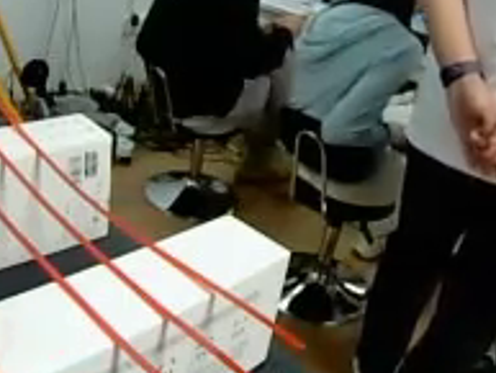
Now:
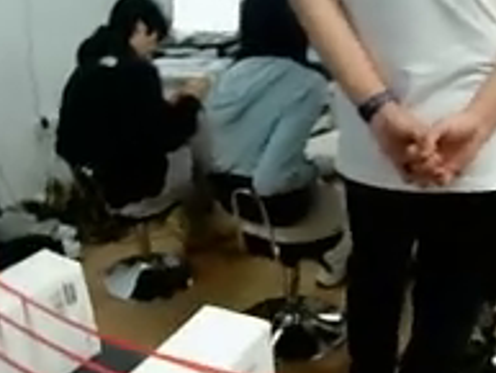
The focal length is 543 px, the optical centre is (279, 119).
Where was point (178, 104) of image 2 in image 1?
[271, 34]
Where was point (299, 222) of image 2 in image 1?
[355, 182]
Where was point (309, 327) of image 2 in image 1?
[331, 292]
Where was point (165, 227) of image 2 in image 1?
[223, 152]
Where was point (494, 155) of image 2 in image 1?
out of view
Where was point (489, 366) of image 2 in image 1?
out of view
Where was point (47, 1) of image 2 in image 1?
out of view
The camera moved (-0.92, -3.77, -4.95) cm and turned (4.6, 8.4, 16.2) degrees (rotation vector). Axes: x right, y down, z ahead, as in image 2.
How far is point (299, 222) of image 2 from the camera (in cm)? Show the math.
Same point in image 1: (355, 182)
Lens distortion: small
Without the rotation = (355, 182) rotated by (-4.6, -8.4, -16.2) degrees = (297, 213)
Shift in y = 213 - 222 = -9 px, too small to triangulate
Estimated depth ≈ 151.4 cm
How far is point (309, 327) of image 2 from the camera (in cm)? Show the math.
Same point in image 1: (331, 292)
Lens distortion: too large to triangulate
Estimated depth ≈ 173.0 cm
